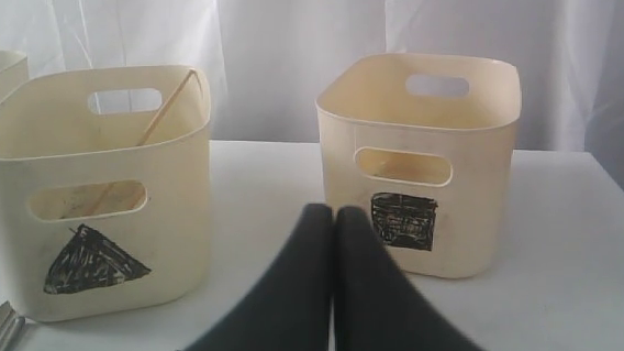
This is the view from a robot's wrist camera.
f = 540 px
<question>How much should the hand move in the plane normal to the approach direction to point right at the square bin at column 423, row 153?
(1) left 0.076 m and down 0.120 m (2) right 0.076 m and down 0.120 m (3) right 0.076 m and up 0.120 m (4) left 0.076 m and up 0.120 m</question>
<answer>2</answer>
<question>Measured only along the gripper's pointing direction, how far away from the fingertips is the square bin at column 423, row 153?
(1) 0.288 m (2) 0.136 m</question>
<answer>1</answer>
